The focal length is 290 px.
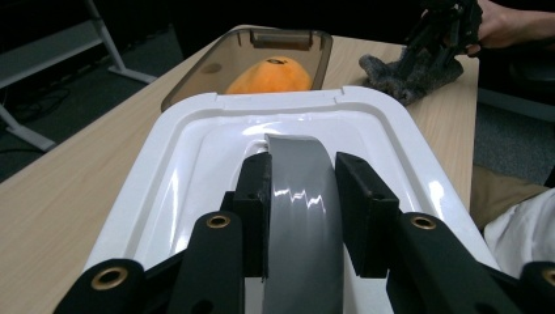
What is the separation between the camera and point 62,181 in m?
0.415

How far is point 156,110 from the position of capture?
0.526 metres

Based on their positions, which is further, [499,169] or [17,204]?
[499,169]

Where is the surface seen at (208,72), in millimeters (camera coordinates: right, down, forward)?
(-93, -115, 384)

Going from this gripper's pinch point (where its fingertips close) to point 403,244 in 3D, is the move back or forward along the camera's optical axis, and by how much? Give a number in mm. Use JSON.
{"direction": "back", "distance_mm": 47}

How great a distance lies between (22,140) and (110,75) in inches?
29.32

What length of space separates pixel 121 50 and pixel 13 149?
1.204 metres

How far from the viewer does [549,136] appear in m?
1.327

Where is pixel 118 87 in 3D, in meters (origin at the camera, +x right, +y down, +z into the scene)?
(-1.106, -0.488, 1.965)

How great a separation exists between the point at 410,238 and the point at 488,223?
0.469 metres

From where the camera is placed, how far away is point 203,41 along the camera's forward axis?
175.1 cm

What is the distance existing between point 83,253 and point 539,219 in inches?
22.31

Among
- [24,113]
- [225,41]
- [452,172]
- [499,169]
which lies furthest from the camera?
[24,113]

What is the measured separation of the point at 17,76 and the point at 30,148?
1.585ft

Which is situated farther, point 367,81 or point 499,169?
point 499,169

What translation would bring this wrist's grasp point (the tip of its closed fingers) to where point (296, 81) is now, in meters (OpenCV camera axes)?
(0.015, -0.103, 0.270)

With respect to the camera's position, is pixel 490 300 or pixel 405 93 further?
pixel 405 93

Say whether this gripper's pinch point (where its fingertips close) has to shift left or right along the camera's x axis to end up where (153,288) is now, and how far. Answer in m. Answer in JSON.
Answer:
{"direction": "left", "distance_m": 0.037}

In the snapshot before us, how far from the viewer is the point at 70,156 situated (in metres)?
0.453

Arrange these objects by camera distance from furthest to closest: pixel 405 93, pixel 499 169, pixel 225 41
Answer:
pixel 499 169, pixel 405 93, pixel 225 41

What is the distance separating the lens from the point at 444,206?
0.389 ft

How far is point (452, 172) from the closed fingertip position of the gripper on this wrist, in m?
0.348

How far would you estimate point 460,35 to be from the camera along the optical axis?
40.5 cm

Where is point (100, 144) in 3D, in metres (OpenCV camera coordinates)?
(-0.294, -0.021, 0.468)

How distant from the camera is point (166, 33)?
262.1cm

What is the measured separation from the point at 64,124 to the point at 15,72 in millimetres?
399

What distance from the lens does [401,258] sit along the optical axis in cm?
6.7
